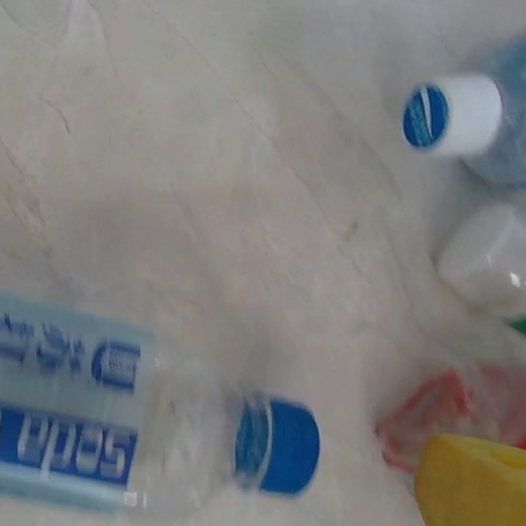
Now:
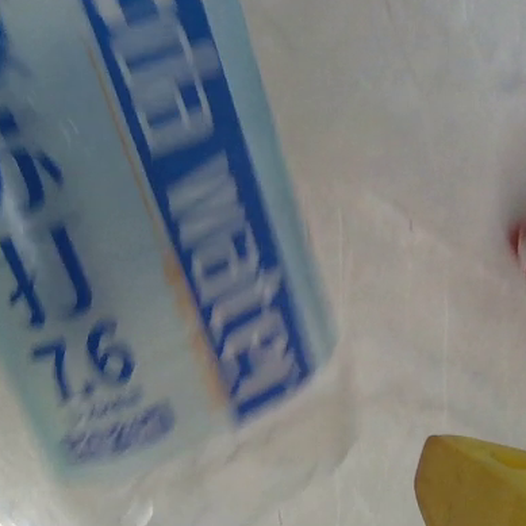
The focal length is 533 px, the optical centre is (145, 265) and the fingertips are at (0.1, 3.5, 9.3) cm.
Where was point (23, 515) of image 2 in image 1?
out of view
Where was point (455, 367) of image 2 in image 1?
out of view
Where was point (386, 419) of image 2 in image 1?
out of view
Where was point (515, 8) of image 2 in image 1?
[353, 279]
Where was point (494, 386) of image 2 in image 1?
out of view
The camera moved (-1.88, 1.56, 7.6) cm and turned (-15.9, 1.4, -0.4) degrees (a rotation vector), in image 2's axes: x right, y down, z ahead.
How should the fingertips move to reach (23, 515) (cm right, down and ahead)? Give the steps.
In image 1: out of view, so can't triangulate
Depth ≈ 14.0 cm
Right of the camera = (x - centre x) × depth / focal length = (23 - 145) × 14.0 / 533 = -3.2 cm
Down from the camera = (y - centre y) × depth / focal length = (515 - 265) × 14.0 / 533 = 6.6 cm
Offset = (right, down, depth) - fingertips = (-3.2, 6.6, 14.0) - (0.1, 3.5, 9.3) = (-3.3, 3.1, 4.7) cm
Between the fingers? no
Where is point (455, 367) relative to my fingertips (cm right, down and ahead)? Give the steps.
In image 1: out of view, so can't triangulate
Depth ≈ 16.5 cm
Right of the camera = (x - centre x) × depth / focal length = (455 - 145) × 16.5 / 533 = 9.6 cm
Down from the camera = (y - centre y) × depth / focal length = (367 - 265) × 16.5 / 533 = 3.2 cm
Offset = (right, down, depth) - fingertips = (9.6, 3.2, 16.5) - (0.1, 3.5, 9.3) = (9.5, -0.3, 7.2) cm
Between the fingers? no
